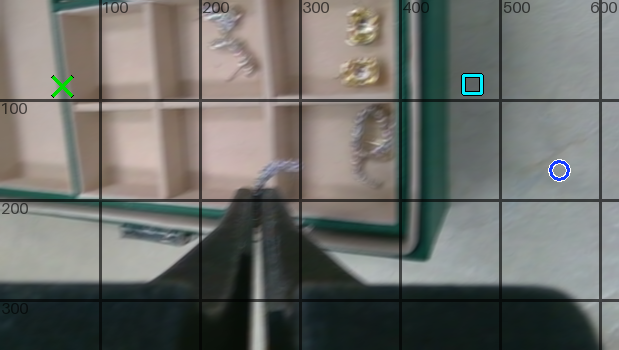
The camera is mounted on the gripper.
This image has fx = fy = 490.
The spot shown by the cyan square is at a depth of 201 mm.
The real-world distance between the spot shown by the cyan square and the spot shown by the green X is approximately 173 mm.
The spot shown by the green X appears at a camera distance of 200 mm.
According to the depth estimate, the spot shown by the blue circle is 198 mm from the camera.
